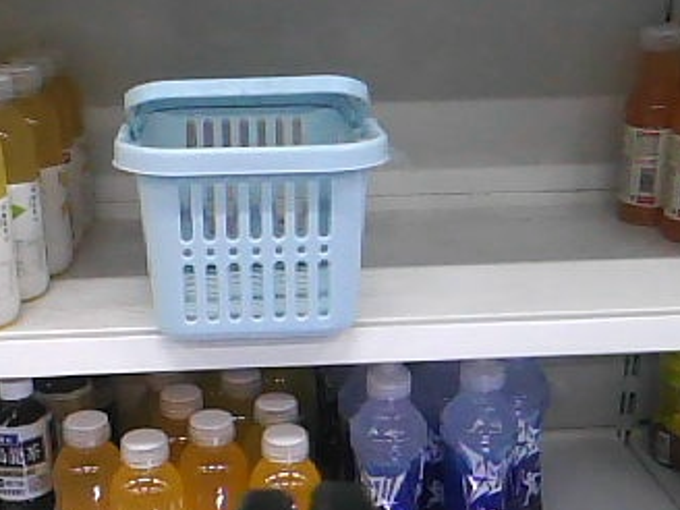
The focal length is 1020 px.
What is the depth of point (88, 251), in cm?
98.7
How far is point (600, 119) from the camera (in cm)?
112.2
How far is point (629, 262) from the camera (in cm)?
94.6
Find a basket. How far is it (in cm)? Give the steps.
Location: (251, 166)
Edges: (248, 80), (258, 337)
Span in pixels = sqrt((258 - 248)^2 + (337 - 80)^2) = 257 px
True span ≈ 18.8 cm
Depth = focal length * true span / span in pixels = 1020 * 18.8 / 257 = 74.6 cm
